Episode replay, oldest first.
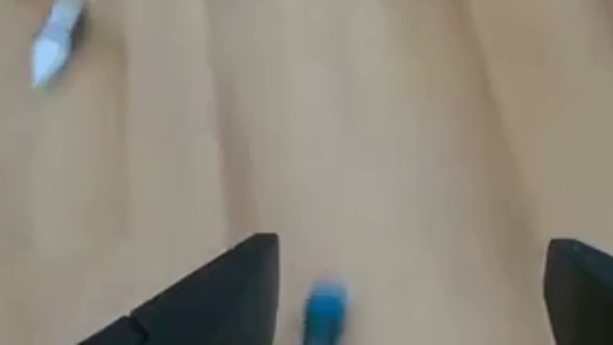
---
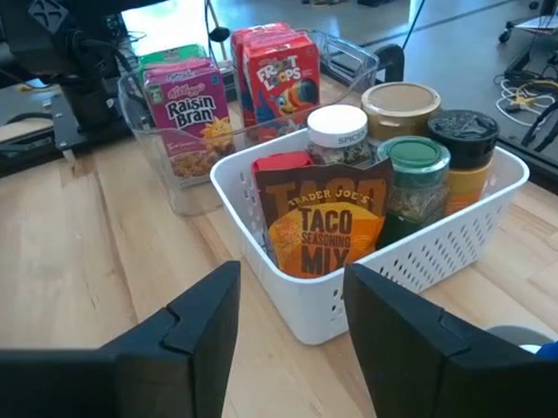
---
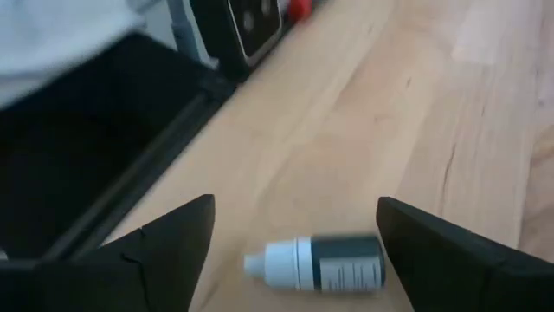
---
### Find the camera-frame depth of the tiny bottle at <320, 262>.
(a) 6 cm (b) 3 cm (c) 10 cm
c

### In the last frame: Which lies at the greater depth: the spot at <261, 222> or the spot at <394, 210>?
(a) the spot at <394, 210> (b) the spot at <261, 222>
b

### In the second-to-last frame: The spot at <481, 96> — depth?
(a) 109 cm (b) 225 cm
b

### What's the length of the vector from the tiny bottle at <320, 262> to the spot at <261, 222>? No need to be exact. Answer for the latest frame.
3 cm

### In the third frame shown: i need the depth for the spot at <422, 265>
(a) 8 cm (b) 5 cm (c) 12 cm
a

